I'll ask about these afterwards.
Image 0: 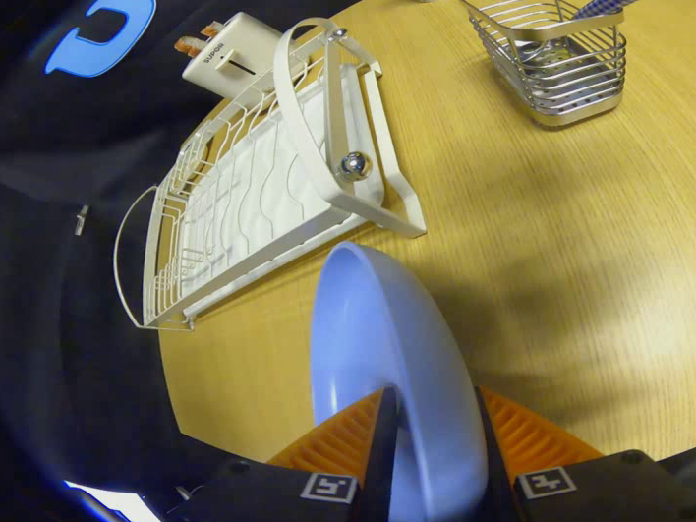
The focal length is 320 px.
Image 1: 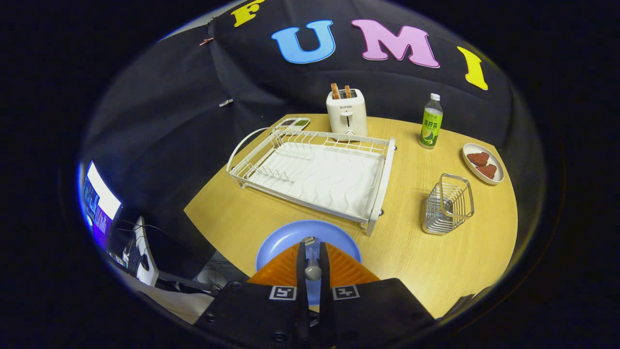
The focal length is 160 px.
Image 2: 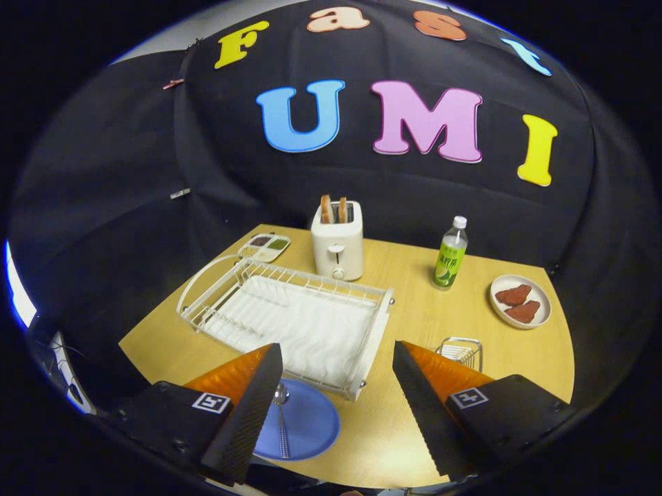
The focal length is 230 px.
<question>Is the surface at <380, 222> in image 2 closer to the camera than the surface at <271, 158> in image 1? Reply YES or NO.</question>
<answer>NO</answer>
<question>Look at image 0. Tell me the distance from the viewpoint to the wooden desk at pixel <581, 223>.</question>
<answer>14.4cm</answer>
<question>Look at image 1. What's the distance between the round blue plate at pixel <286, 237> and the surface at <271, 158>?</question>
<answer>32.7cm</answer>
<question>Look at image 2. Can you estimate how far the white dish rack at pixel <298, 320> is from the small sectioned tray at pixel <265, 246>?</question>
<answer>36.2cm</answer>
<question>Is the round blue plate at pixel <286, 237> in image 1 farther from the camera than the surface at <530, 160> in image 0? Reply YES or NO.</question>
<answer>YES</answer>
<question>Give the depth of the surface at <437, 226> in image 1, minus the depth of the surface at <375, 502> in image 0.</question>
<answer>15.2cm</answer>
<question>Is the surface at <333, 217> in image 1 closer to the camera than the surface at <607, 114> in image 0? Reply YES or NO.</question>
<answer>NO</answer>
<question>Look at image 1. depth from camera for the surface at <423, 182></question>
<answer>33.5cm</answer>
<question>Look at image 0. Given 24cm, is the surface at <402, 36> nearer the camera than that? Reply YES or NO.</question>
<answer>NO</answer>
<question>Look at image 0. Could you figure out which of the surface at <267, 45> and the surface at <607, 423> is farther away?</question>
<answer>the surface at <267, 45></answer>
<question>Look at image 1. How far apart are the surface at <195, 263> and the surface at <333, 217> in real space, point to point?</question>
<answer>121.8cm</answer>
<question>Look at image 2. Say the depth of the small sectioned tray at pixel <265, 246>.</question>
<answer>72.8cm</answer>
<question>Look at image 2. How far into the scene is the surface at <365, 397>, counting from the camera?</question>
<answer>29.3cm</answer>
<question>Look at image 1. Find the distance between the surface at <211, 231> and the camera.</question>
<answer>34.3cm</answer>
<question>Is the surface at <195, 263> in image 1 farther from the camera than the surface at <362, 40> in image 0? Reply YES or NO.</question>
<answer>YES</answer>
